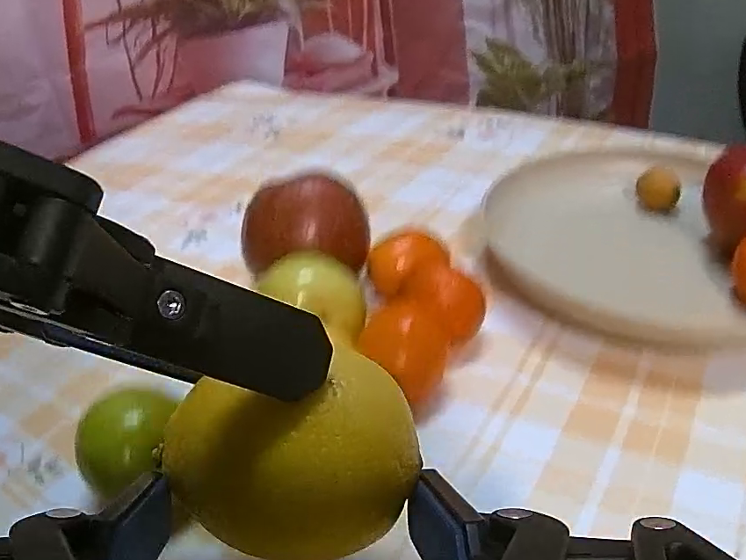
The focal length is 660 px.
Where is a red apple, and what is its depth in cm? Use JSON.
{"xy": [307, 211], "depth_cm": 29.7}
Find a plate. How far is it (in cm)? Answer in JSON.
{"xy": [571, 235], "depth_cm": 33.2}
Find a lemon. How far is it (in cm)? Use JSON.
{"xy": [307, 481], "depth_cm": 13.0}
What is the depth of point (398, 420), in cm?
14.1
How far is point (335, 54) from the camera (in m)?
0.80
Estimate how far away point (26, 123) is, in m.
0.72
